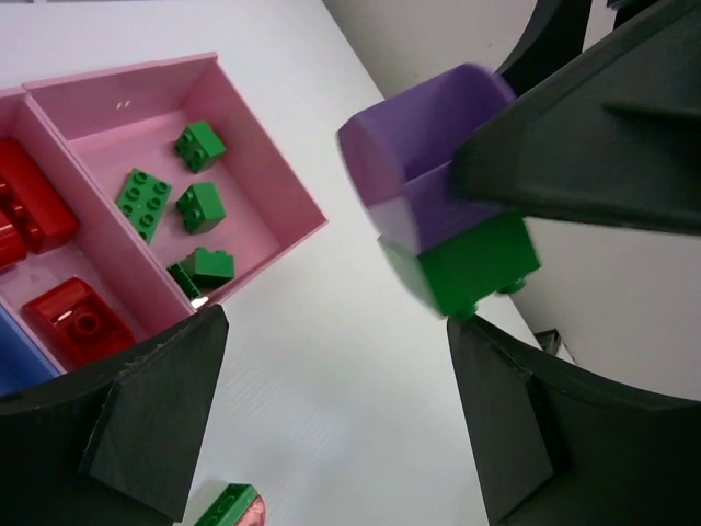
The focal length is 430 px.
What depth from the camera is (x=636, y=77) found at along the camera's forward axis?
0.089 metres

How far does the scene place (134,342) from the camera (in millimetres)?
282

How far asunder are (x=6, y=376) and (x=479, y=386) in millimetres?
269

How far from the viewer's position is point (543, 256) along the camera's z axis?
69.9 centimetres

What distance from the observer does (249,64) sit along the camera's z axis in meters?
0.477

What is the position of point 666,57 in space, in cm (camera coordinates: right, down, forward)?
(6.5, -4.3, 8.9)

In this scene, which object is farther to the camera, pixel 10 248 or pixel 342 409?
pixel 342 409

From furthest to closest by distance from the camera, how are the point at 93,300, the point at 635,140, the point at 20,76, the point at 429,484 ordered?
the point at 429,484, the point at 20,76, the point at 93,300, the point at 635,140

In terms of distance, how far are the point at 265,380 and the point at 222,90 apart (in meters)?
0.246

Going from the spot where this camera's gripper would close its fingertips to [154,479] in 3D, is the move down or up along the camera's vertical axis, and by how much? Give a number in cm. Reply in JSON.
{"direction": "down", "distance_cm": 3.1}

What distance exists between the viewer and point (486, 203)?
8.7cm

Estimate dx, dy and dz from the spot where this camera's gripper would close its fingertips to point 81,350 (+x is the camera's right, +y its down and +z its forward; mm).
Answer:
(-159, 34, 109)

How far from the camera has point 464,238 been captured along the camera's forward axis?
0.106m

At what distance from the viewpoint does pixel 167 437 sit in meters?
0.104

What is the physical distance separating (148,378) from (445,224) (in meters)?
0.075

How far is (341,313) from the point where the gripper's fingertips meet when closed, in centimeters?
29.4

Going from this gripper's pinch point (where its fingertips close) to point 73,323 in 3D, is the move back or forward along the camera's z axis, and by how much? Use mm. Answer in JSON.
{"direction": "forward", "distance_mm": 111}

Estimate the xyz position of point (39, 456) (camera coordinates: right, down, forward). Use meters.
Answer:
(-0.046, 0.028, 0.063)

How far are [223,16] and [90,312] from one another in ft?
1.218

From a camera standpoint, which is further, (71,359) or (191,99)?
(191,99)

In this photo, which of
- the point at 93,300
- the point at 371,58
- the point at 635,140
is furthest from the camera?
the point at 371,58

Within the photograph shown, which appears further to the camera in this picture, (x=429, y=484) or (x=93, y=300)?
(x=429, y=484)

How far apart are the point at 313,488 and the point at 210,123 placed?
32.8cm

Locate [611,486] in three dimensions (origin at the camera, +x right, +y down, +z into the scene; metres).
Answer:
(0.036, 0.031, 0.060)

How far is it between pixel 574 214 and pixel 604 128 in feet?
0.061

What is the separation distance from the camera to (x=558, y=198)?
88 millimetres

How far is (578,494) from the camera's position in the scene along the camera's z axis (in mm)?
67
